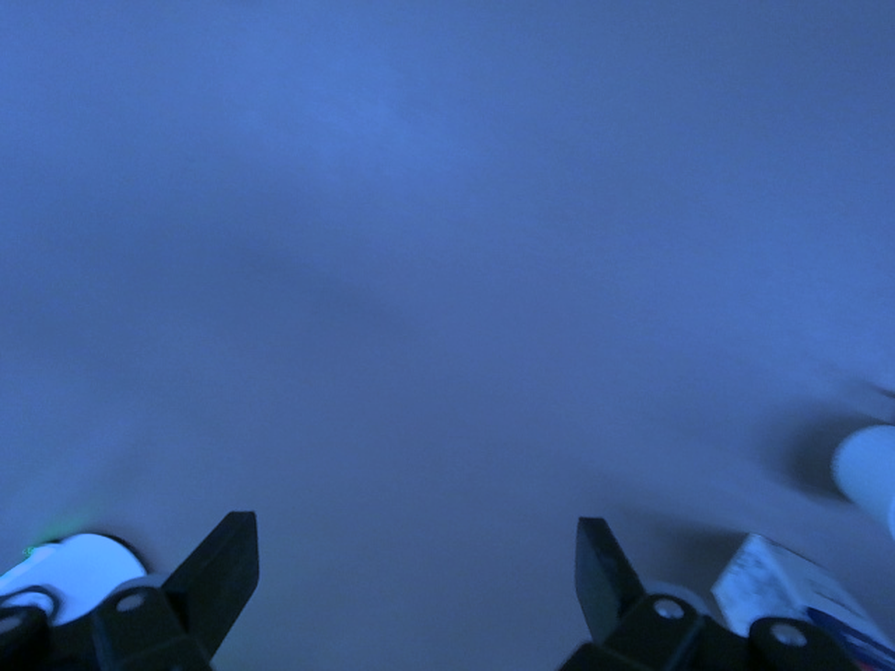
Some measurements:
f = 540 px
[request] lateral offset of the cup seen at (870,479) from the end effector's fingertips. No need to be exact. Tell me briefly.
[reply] 34 cm to the right.
